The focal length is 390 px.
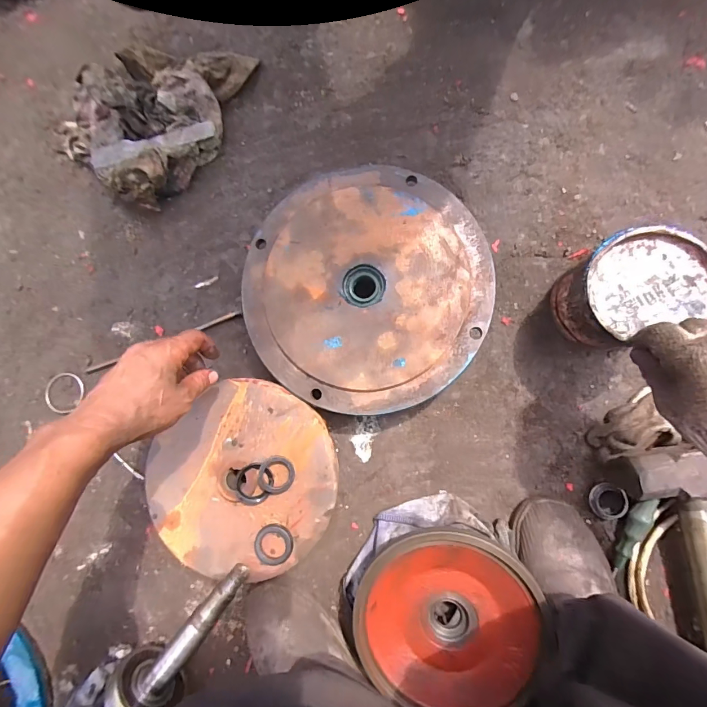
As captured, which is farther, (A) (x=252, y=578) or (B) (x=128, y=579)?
(B) (x=128, y=579)

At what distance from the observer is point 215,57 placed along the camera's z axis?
554 millimetres

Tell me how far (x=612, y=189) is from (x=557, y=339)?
0.207 meters

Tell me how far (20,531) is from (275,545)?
0.270m

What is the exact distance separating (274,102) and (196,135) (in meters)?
0.126

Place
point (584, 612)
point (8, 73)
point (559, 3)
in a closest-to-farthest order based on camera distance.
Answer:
point (584, 612)
point (559, 3)
point (8, 73)

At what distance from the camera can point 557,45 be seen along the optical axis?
0.524m

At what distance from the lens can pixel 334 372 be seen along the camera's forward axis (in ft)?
1.505

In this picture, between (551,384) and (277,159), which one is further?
(277,159)

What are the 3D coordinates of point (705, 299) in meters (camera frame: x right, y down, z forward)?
(0.347, -0.053, 0.381)

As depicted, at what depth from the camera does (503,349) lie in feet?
1.640

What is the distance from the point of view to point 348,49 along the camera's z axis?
552mm

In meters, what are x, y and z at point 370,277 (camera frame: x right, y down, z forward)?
(0.020, -0.092, 0.468)

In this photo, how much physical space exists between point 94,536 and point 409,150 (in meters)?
0.695

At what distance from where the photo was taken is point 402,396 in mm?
452

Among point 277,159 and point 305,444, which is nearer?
point 305,444

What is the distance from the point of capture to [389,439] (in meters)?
0.505

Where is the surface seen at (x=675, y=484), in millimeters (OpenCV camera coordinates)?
(349, 142, 419)

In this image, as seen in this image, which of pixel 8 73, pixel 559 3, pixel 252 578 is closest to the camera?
pixel 252 578

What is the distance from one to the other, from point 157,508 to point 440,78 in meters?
0.677

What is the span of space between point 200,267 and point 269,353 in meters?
0.187

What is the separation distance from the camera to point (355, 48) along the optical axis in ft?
1.809

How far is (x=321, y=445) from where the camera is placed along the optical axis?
463mm
